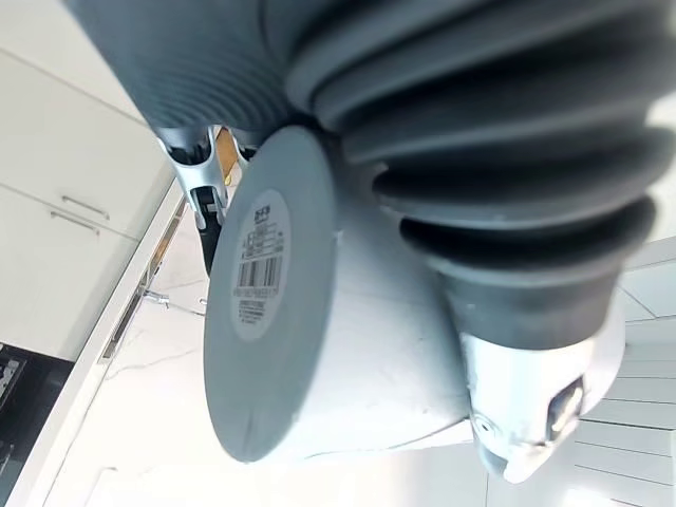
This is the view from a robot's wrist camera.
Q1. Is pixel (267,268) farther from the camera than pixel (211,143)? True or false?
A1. false

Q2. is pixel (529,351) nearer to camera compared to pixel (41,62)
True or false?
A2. true

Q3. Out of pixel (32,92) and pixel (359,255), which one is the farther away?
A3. pixel (32,92)

